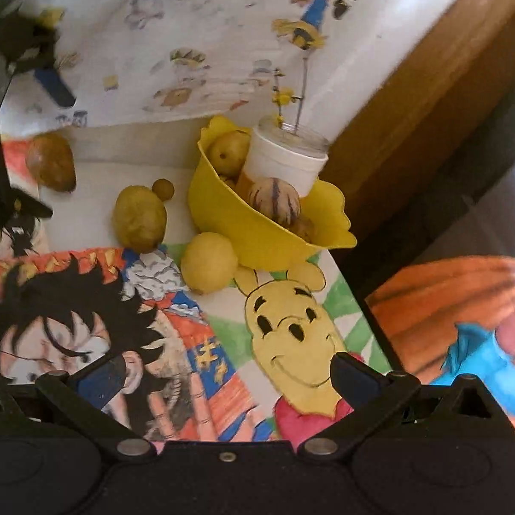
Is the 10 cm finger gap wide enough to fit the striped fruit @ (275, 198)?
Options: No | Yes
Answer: Yes
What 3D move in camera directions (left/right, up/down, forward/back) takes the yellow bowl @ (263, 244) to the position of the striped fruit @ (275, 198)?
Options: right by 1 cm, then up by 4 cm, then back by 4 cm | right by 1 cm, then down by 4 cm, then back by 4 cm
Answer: right by 1 cm, then up by 4 cm, then back by 4 cm
